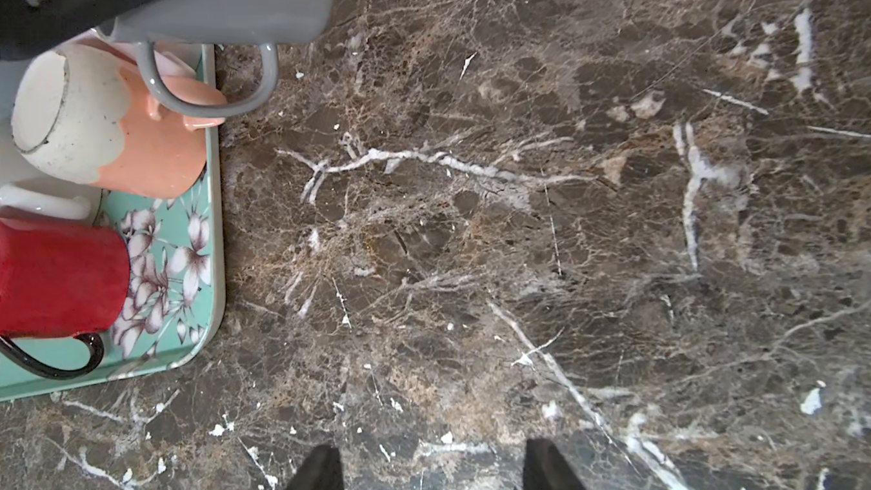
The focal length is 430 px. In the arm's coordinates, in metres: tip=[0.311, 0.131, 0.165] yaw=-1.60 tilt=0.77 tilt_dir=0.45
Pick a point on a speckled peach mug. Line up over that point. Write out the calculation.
Speckled peach mug: at (95, 133)
Going straight down, the gripper lands at: (545, 370)
Offset right in the picture: about -0.262 m
Offset up in the picture: about 0.134 m
Picture right, in the arm's axes = (cos(yaw), sin(yaw)) = (cos(-1.60), sin(-1.60)) = (-0.029, -1.000)
Picture up, in the arm's axes = (-sin(yaw), cos(yaw)) = (1.000, -0.029)
Move = offset right * picture right + offset up * picture up = -0.262 * (-0.029, -1.000) + 0.134 * (1.000, -0.029) = (0.142, 0.258) m
New position = tip + move = (0.311, 0.131) + (0.142, 0.258) = (0.453, 0.389) m
Length of the move = sqrt(0.142^2 + 0.258^2) = 0.294 m
Lined up before the move (within 0.02 m)? 0.294 >= 0.02, so no
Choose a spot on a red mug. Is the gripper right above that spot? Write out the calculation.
Red mug: at (35, 275)
Going straight down, the gripper lands at: (545, 370)
Offset right in the picture: about -0.346 m
Offset up in the picture: about 0.053 m
Picture right, in the arm's axes = (cos(yaw), sin(yaw)) = (cos(-1.60), sin(-1.60)) = (-0.029, -1.000)
Picture up, in the arm's axes = (-sin(yaw), cos(yaw)) = (1.000, -0.029)
Move = offset right * picture right + offset up * picture up = -0.346 * (-0.029, -1.000) + 0.053 * (1.000, -0.029) = (0.063, 0.344) m
New position = tip + move = (0.311, 0.131) + (0.063, 0.344) = (0.374, 0.475) m
Length of the move = sqrt(0.063^2 + 0.344^2) = 0.350 m
Lined up (within 0.02 m)? 0.350 >= 0.02, so no
